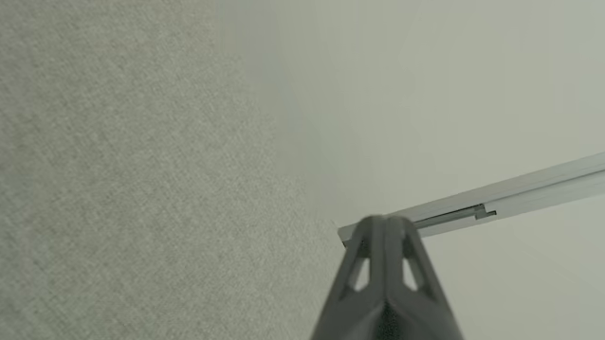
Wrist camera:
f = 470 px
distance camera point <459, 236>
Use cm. Approximately 74.7 centimeters
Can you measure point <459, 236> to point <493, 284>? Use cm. Approximately 11.2 centimeters
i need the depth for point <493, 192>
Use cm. Approximately 69.9 centimeters
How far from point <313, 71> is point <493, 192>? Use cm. Approximately 33.6 centimeters
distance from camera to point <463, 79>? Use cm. Approximately 65.1 centimeters
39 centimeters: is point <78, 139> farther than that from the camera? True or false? False
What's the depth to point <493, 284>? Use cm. Approximately 75.8 centimeters
